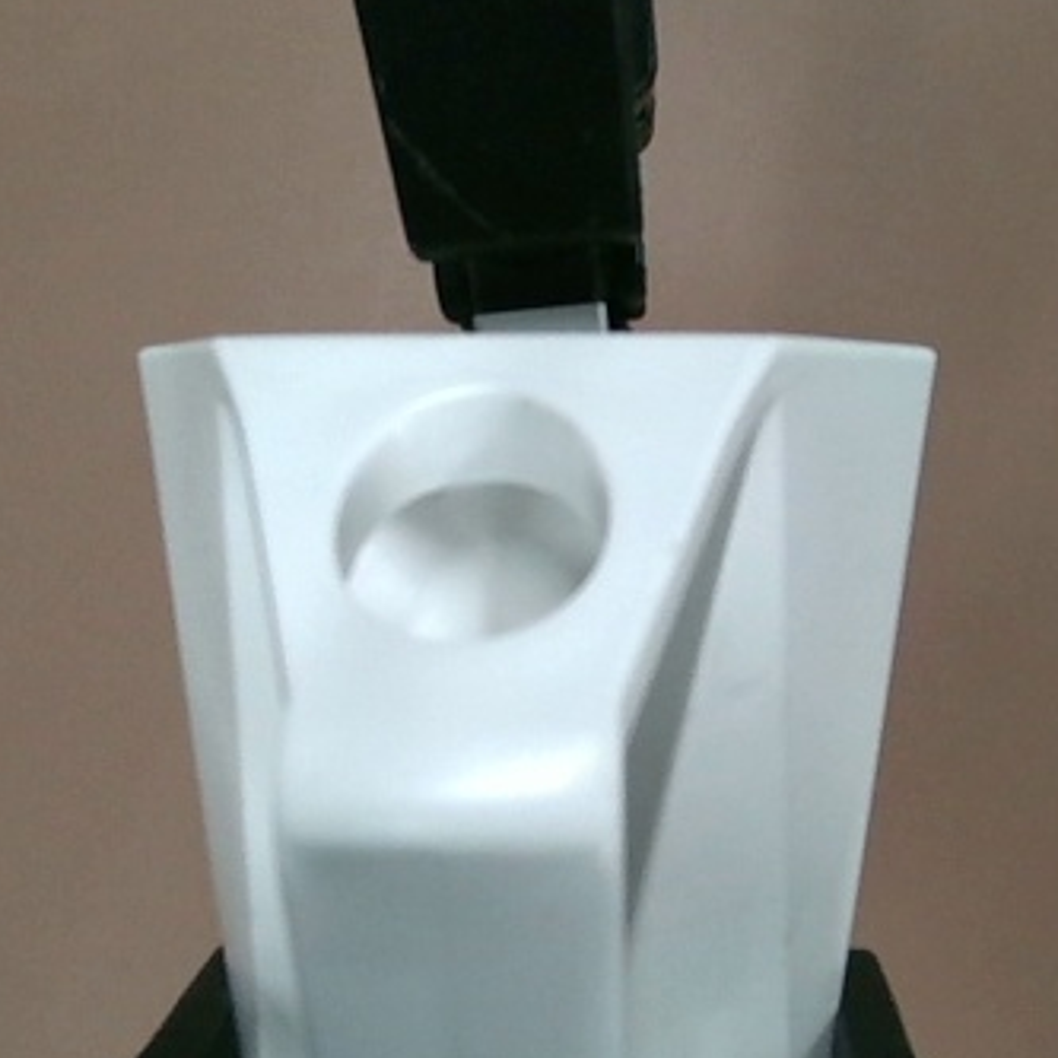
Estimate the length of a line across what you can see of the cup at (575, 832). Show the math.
Physical span ≈ 6.6 cm
Endpoints: (208, 832), (862, 832)
Apparent span = 862 - 208 = 654 px
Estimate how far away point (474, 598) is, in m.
0.106
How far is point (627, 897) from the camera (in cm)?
10.9
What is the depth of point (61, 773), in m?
0.553
